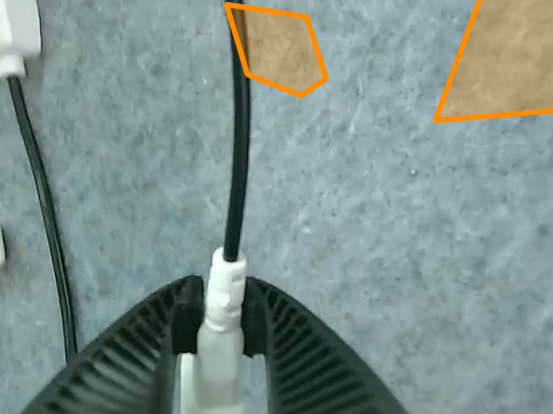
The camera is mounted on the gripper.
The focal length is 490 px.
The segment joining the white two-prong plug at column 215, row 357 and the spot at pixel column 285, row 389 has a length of 3.1 centimeters.
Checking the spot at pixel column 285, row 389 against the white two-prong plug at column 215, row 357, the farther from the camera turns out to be the white two-prong plug at column 215, row 357.
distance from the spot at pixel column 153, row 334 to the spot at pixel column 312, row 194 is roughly 9.2 centimeters
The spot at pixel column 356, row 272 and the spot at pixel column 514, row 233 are 5.2 centimeters apart.
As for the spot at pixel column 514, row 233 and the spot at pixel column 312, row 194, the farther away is the spot at pixel column 312, row 194.
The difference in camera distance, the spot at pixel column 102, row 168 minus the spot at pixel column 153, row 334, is 13.0 centimeters.
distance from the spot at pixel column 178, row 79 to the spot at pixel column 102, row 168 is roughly 6.3 centimeters
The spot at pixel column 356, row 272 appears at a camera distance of 17.4 centimeters.
